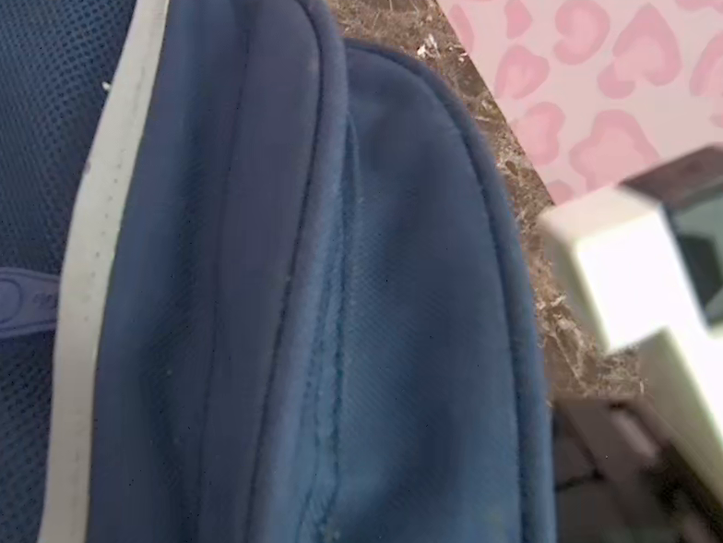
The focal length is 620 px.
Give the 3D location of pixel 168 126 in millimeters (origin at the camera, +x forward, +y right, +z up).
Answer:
(125, -41, 28)

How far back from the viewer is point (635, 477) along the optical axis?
184 millimetres

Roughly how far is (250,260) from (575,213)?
0.280 feet

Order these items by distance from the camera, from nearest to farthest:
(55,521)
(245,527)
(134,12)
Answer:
1. (245,527)
2. (55,521)
3. (134,12)

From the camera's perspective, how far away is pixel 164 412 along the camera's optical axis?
10.5 centimetres

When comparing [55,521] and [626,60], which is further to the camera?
[626,60]

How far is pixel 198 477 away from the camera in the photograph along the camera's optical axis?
0.096m

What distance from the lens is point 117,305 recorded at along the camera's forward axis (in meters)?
0.112

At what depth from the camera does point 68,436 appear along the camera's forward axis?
108mm

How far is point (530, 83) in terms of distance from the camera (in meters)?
0.717

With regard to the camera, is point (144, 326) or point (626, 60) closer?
point (144, 326)

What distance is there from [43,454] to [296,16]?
9.4cm

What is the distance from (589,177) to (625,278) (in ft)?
1.967

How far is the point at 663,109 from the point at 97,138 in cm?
63.8

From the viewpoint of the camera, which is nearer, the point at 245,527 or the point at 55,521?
the point at 245,527

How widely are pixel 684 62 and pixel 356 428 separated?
0.640 metres

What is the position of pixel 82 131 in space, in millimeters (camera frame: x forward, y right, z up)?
(128, -62, 29)

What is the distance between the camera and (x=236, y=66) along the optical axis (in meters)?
0.128

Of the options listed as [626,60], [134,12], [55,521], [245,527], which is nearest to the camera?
[245,527]

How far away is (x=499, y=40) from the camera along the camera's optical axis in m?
0.725

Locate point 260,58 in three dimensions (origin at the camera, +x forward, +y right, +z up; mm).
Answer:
(122, -21, 40)

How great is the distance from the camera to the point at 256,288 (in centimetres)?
9.9
